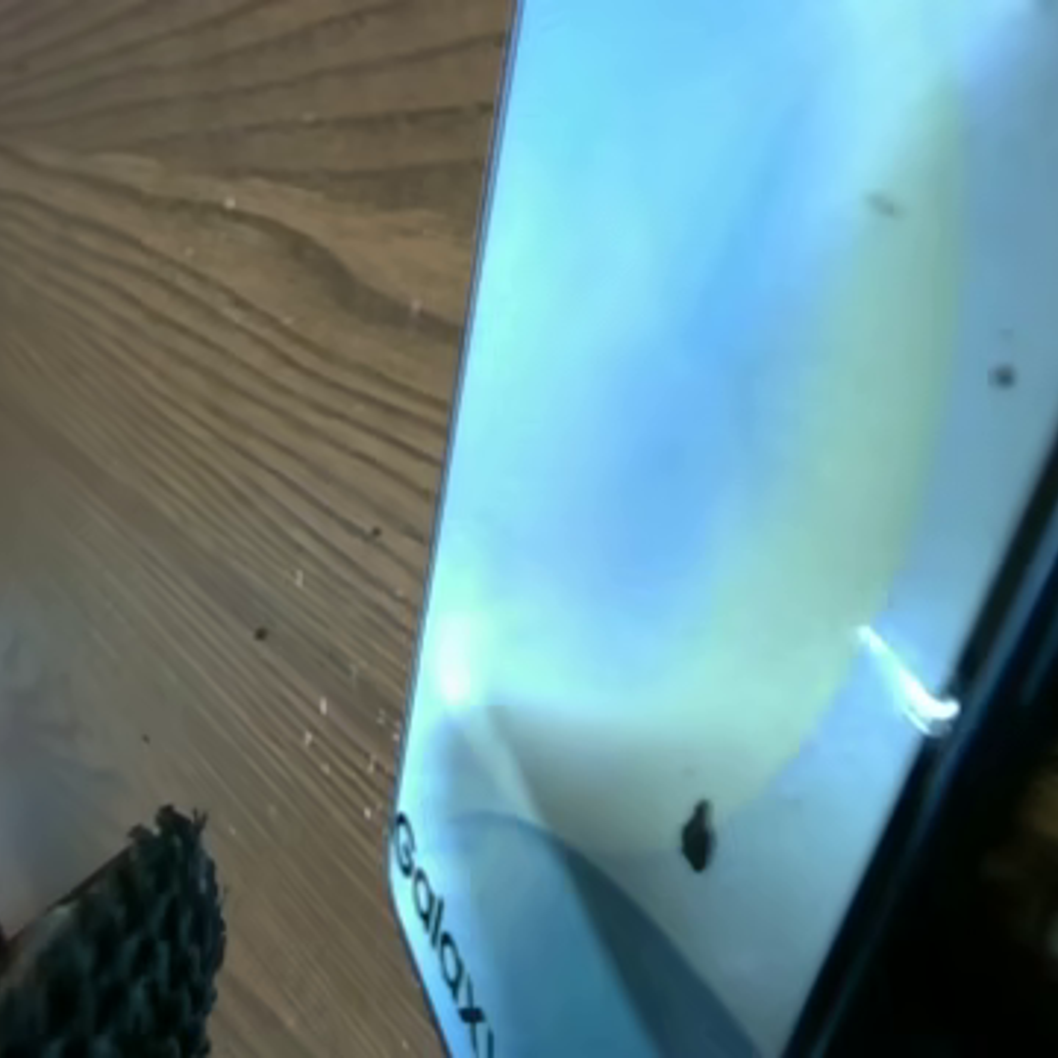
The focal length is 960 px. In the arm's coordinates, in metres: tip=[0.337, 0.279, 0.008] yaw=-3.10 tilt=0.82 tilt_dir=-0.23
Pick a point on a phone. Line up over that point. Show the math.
Phone: pixel (880, 224)
Going straight down, the gripper lands at: (585, 831)
Offset right in the image ≈ 0.029 m
Offset up in the image ≈ 0.062 m
Image right, in the arm's axes = (cos(yaw), sin(yaw)) = (cos(-3.10), sin(-3.10)) = (-0.999, -0.042)
Image up, in the arm's axes = (-sin(yaw), cos(yaw)) = (0.042, -0.999)
Move = offset right × image right + offset up × image up = 0.029 × (-0.999, -0.042) + 0.062 × (0.042, -0.999) = (-0.026, -0.063) m
Goal = tip + move = (0.337, 0.279) + (-0.026, -0.063) = (0.311, 0.216) m
Length of the move = √((-0.026)² + (-0.063)²) = 0.068 m
Lined up before moving (within 0.02 m)? 0.068 ≥ 0.02, so no
